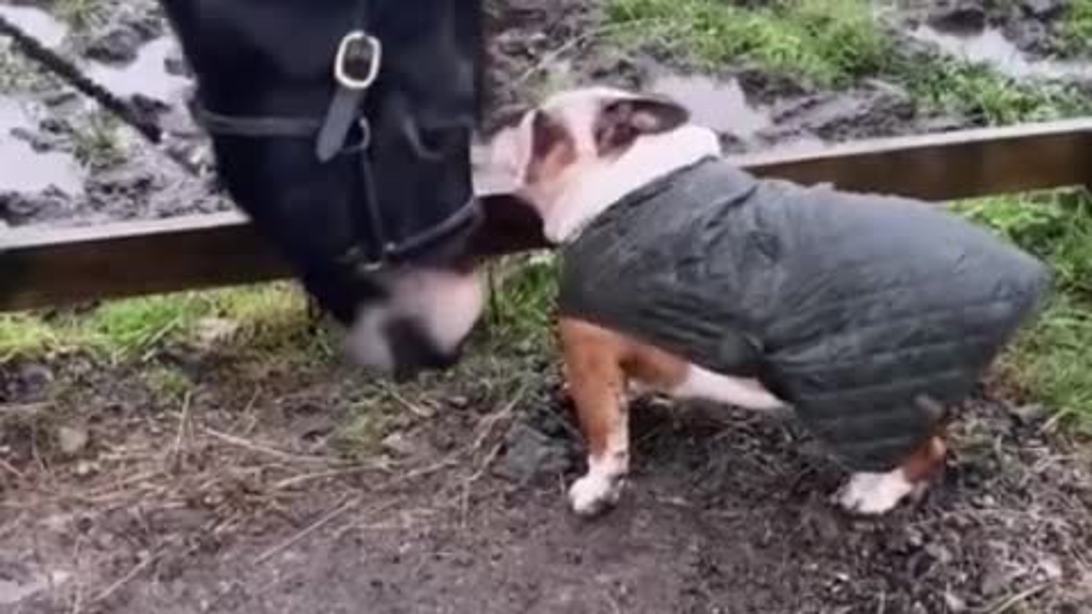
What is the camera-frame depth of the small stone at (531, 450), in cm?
297.9
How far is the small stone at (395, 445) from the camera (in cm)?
305.3
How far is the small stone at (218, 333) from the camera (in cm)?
331.1
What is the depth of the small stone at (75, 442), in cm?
308.0
